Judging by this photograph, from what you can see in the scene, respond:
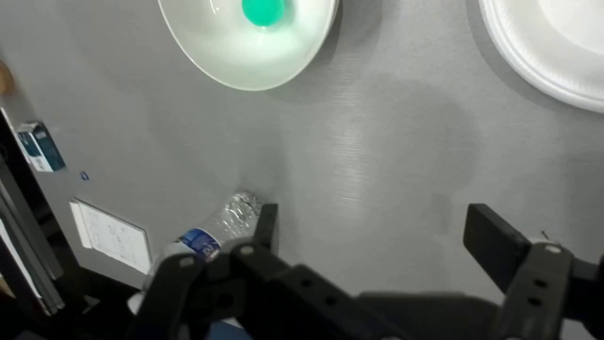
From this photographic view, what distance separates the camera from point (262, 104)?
0.417 m

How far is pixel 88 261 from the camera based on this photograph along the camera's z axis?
85.9 cm

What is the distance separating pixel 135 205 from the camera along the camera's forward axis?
0.647 meters

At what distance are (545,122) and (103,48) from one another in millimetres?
554

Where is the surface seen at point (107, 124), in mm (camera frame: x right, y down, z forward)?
(-326, -77, 576)

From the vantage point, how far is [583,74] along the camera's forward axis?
26.1 cm

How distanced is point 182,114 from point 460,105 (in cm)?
35.7

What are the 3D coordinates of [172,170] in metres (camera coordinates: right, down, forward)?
(-0.208, -0.001, 0.551)

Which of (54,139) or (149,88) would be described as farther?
(54,139)

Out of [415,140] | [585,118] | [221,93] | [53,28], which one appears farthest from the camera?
[53,28]

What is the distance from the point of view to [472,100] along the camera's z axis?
0.313m

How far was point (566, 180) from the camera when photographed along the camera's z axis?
0.311 metres

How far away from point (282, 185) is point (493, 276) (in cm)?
34.3

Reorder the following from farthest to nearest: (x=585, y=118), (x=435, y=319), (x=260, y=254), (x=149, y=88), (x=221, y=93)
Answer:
(x=149, y=88), (x=221, y=93), (x=585, y=118), (x=260, y=254), (x=435, y=319)

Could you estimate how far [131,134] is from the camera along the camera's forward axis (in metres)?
0.558

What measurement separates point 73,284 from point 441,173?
1204 mm

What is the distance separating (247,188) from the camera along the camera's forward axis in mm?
494

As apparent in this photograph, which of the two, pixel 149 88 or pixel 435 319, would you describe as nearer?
pixel 435 319

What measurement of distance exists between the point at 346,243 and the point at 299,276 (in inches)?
14.85

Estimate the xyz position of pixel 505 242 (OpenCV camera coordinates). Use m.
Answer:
(0.075, 0.027, 0.128)

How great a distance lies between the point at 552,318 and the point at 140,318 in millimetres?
98

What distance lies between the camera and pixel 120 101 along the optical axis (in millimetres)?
535

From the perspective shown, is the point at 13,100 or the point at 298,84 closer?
the point at 298,84
